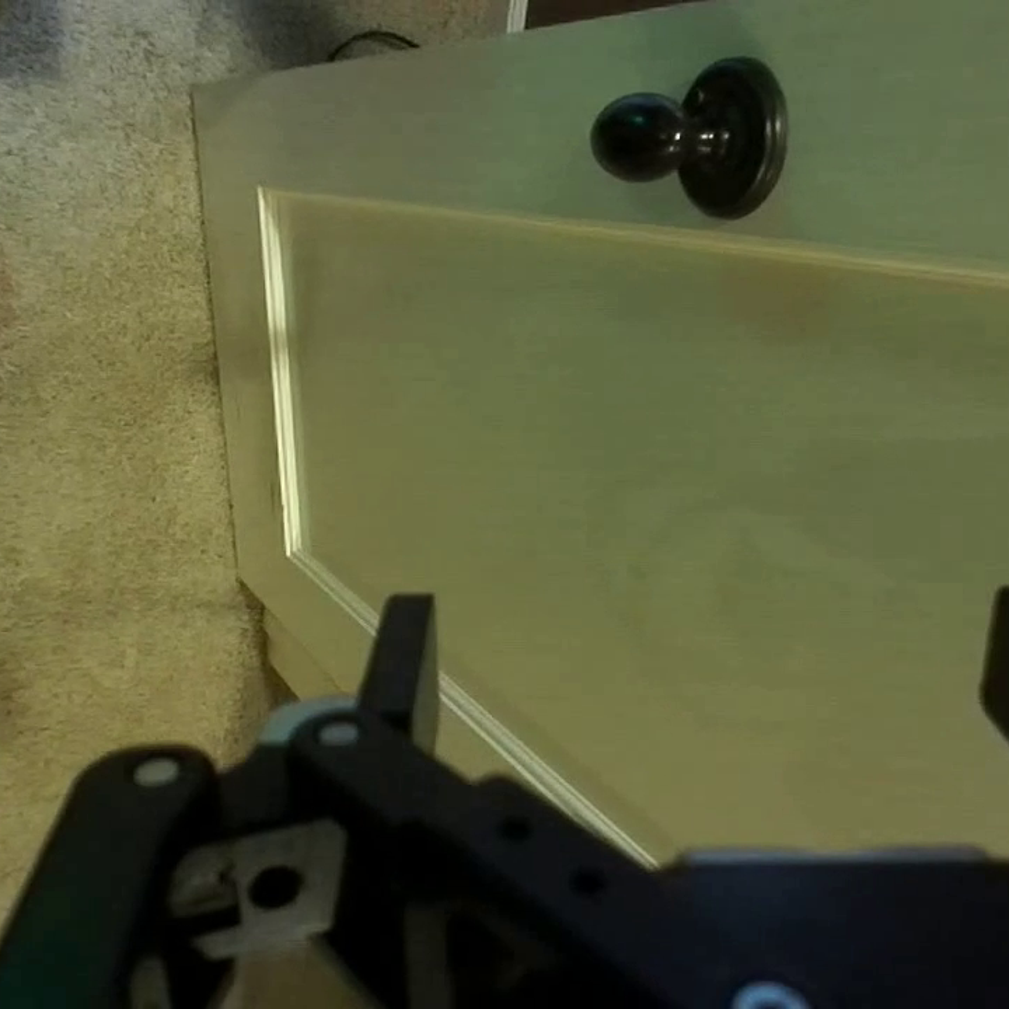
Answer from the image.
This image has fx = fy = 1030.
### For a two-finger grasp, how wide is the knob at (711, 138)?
3.1 in

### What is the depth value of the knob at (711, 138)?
18.6 in

